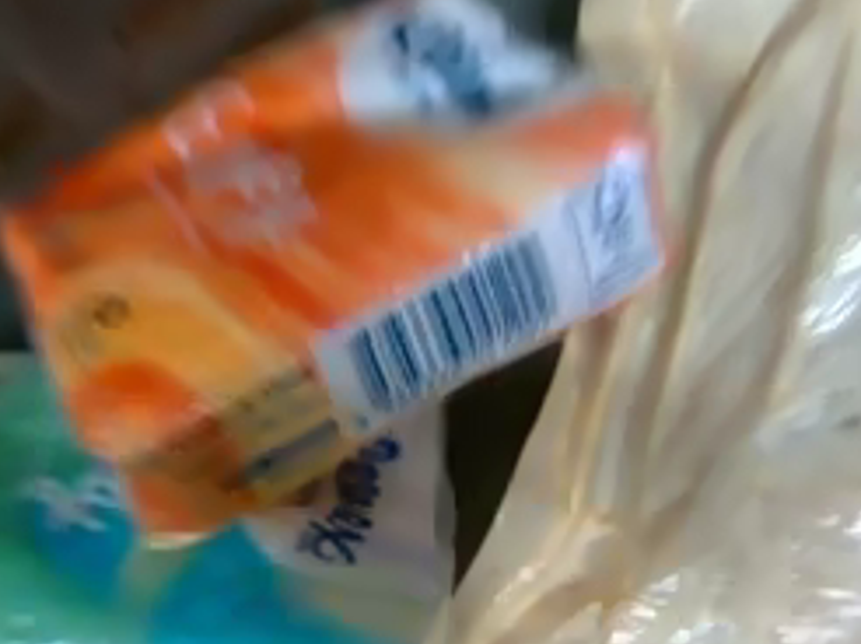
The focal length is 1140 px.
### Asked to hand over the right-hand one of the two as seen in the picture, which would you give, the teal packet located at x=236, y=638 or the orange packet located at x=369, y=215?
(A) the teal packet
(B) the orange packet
(B)

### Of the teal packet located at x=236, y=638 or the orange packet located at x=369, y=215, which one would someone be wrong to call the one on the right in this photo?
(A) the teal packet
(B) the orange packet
(A)

